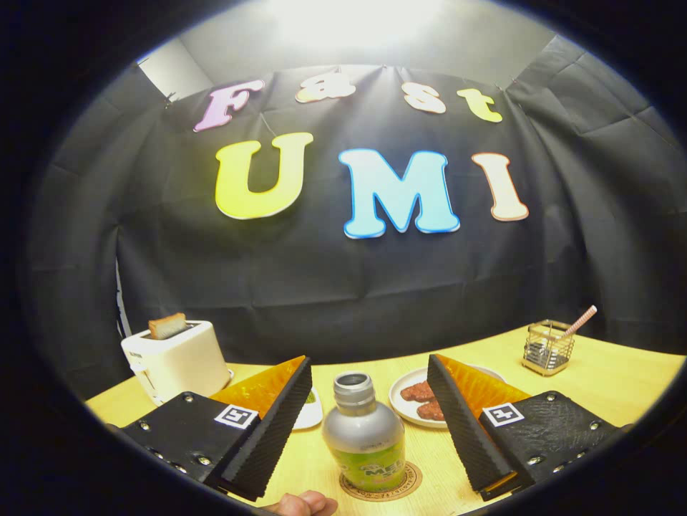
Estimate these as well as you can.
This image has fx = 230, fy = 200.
depth excess of the spot at pixel (449,127) over the small white dish at (309,415): 35.1 cm
farther from camera (the plate at (398,405) vs the spot at pixel (201,166)): the spot at pixel (201,166)
the spot at pixel (449,127) to the small white dish at (309,415) dist: 95.9 cm
point-to-point distance the plate at (398,405)–the spot at pixel (393,230): 44.6 cm
the spot at pixel (393,230) depth: 57.0 cm
the spot at pixel (186,228) z-depth: 56.2 cm
which nearer the spot at pixel (252,394) vs the spot at pixel (463,124): the spot at pixel (252,394)
